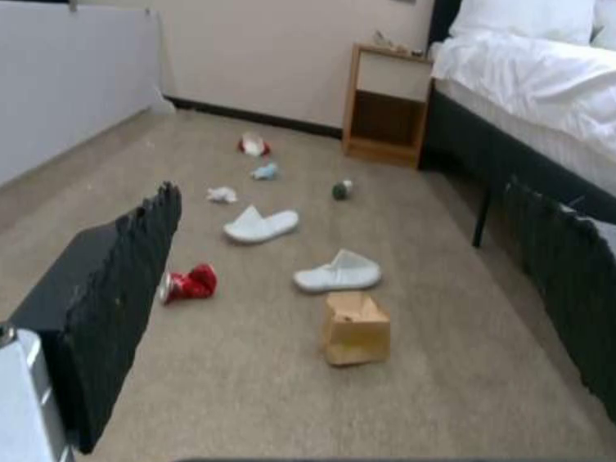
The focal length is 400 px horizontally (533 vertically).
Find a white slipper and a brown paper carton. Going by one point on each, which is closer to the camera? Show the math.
White slipper: at (351, 271), depth ≈ 111.1 cm
Brown paper carton: at (357, 332), depth ≈ 83.6 cm
Depths: 83.6 < 111.1
Answer: brown paper carton
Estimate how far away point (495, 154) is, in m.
1.38
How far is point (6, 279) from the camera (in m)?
0.89
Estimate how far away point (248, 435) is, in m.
0.67
